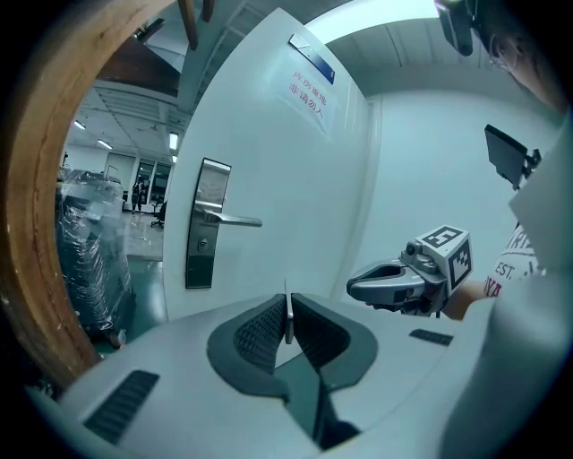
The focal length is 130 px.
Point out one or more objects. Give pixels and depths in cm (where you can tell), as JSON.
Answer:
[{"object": "white door", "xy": [269, 179], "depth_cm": 38.7}, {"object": "dark lock plate", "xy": [204, 235], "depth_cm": 30.3}, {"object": "key", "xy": [287, 309]}, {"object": "lever handle", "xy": [235, 220], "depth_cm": 28.4}, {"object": "paper notice", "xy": [309, 85]}]

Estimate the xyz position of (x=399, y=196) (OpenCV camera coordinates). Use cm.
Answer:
(64.9, -19.3, 64.0)

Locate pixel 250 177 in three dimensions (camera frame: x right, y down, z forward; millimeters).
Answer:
(-102, -143, 351)

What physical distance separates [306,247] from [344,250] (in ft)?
1.179

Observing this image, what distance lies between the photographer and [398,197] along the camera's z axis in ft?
2.112

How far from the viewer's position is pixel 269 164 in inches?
14.80

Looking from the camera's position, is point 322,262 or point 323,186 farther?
point 322,262

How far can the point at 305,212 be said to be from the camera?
1.686 ft

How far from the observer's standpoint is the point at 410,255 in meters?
0.174

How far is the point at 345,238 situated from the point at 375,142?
26.49 inches

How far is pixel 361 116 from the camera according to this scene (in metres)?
0.642

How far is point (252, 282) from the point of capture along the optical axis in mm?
434

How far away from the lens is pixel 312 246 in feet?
1.940

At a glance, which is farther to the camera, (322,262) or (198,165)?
(322,262)

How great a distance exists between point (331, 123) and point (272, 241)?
0.573 metres

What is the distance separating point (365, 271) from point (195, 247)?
36.4 centimetres

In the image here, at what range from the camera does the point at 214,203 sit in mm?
301

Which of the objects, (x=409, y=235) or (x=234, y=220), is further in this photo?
(x=409, y=235)
